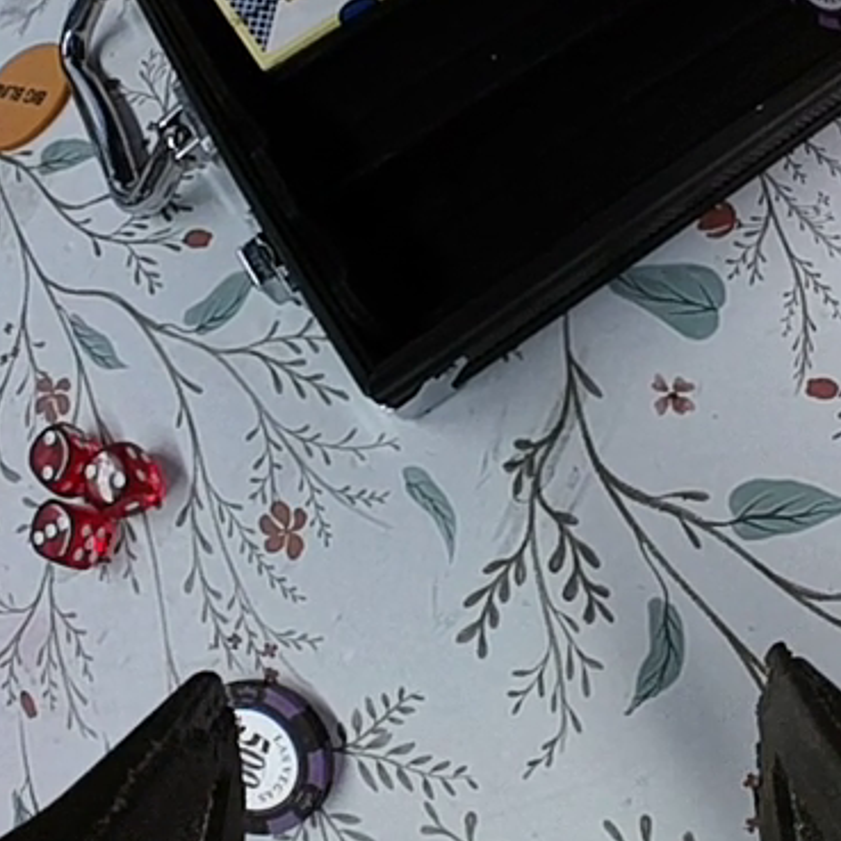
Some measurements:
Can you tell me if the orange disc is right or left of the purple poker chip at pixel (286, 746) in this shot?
Left
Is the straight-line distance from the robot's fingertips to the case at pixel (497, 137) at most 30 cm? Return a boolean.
True
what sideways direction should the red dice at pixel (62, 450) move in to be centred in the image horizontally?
Right
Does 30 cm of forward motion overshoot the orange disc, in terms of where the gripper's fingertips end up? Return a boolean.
True
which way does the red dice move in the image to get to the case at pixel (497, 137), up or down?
Up
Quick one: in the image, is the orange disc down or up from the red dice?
Up
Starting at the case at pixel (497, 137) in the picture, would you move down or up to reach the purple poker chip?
Down
